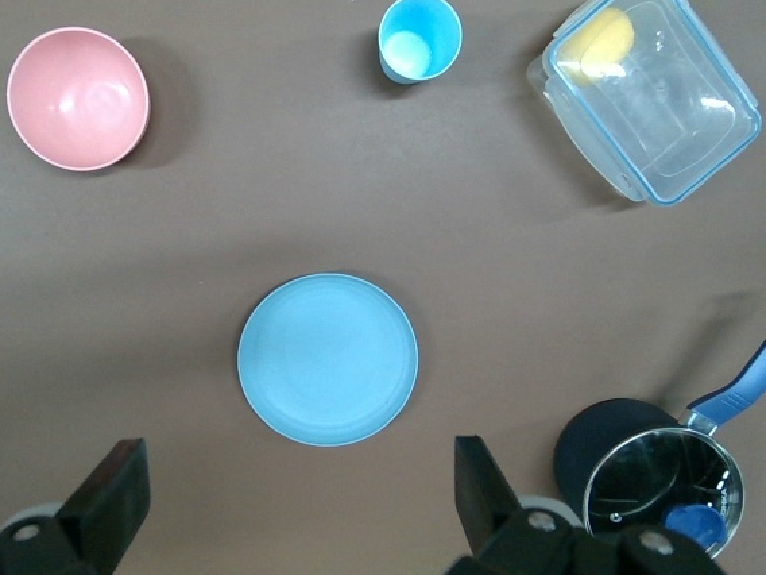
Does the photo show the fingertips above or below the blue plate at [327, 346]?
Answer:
below
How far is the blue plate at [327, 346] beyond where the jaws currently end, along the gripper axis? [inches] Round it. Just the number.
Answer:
17
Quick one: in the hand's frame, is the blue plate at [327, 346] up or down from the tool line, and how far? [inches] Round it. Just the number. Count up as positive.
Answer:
-4
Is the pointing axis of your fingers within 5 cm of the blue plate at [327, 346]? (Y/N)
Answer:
N
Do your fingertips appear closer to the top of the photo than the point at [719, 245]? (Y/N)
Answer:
N
